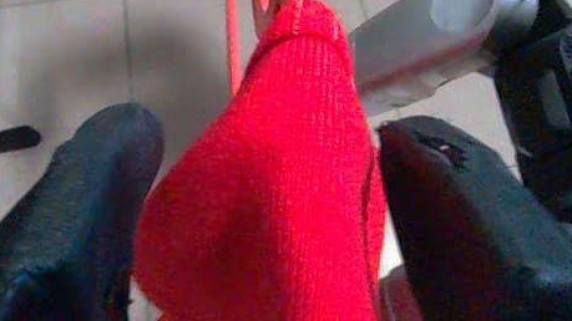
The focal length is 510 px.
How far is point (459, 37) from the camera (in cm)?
40.1
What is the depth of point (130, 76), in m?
1.036
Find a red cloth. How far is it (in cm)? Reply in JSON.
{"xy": [258, 241], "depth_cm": 7.7}
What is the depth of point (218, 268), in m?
0.090
